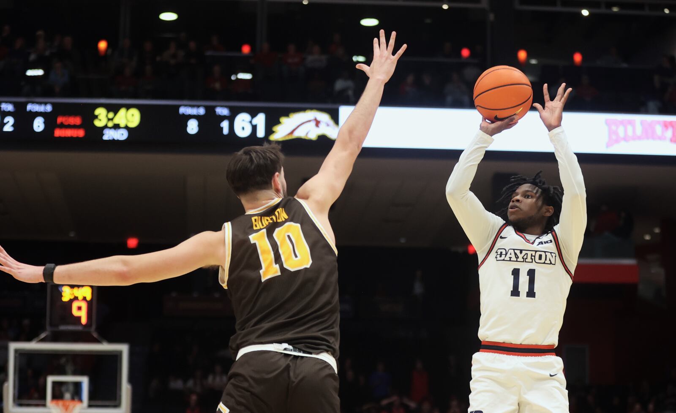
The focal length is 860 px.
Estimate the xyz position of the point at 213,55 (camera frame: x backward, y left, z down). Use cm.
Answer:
(-1638, 238, -289)

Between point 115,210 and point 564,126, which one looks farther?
point 115,210

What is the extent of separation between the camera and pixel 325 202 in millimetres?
3670

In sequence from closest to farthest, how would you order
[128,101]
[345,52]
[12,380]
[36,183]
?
[12,380], [128,101], [36,183], [345,52]

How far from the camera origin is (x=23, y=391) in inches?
573

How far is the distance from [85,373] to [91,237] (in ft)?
31.8

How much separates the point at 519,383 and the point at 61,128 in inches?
468

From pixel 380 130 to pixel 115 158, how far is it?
518 cm

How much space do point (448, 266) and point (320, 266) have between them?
889 inches

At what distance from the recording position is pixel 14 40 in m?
18.0

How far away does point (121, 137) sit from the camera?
14812 mm

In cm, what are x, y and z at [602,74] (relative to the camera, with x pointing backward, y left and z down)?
(-1734, -535, -267)

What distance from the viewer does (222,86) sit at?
50.5 feet

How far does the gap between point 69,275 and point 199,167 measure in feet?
45.6

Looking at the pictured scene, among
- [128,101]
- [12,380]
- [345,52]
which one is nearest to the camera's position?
[12,380]

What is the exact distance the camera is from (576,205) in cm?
479

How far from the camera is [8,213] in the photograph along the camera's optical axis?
2184 cm

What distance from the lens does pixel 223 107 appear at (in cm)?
1471

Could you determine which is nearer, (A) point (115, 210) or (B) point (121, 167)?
(B) point (121, 167)

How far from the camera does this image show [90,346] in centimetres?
1211

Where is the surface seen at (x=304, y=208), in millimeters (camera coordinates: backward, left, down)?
(-3600, 139, 10)

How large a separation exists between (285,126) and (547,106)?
9996mm

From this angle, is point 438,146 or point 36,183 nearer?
point 438,146
